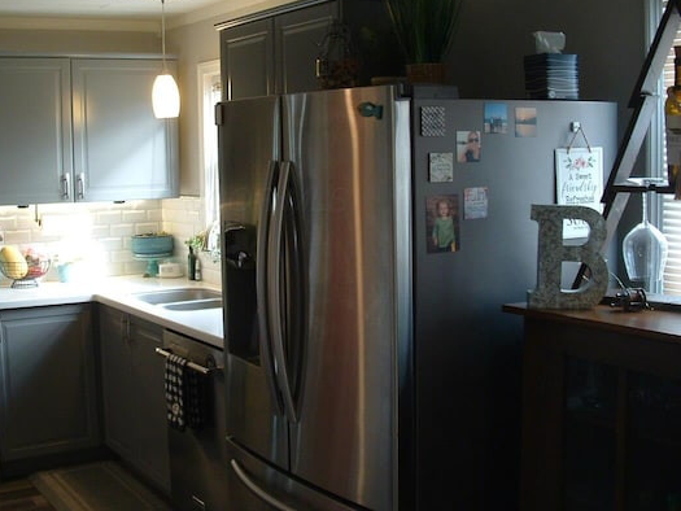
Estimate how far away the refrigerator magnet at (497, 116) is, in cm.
266.6
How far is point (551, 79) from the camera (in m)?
2.812
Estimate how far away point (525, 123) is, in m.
2.725
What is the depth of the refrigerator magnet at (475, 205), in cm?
263.5
